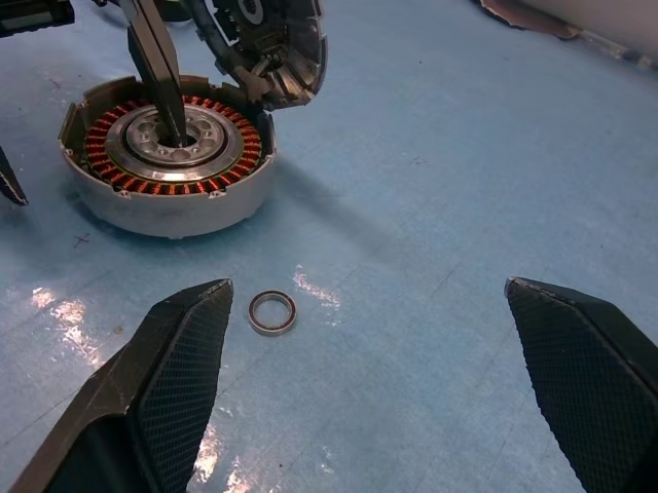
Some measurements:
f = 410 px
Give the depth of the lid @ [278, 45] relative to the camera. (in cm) 18.5
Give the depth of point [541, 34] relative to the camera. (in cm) 45.8
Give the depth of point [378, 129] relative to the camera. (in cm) 28.6
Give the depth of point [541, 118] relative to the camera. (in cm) 33.6
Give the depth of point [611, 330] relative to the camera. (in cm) 7.0
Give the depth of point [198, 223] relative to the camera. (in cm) 18.1
